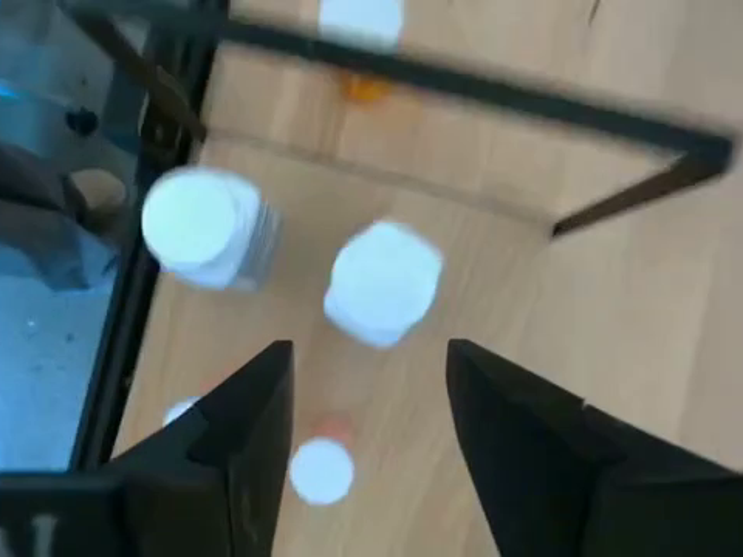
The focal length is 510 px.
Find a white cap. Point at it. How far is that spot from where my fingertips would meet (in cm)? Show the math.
Where the fingertips would meet: pixel (373, 362), depth ≈ 10.9 cm
White cap: pixel (321, 464), depth ≈ 20.8 cm
Ahead = object depth − fingertip depth = 20.8 − 10.9 = 9.9 cm
Right of the fingertips ≈ -1.2 cm
Down from the fingertips ≈ 5.9 cm
Straight-line distance = √(ahead² + right² + down²) = √(9.9² + (-1.2)² + 5.9²) = 11.6 cm
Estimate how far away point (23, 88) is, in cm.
119.7
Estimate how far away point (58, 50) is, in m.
1.213
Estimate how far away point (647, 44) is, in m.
0.309
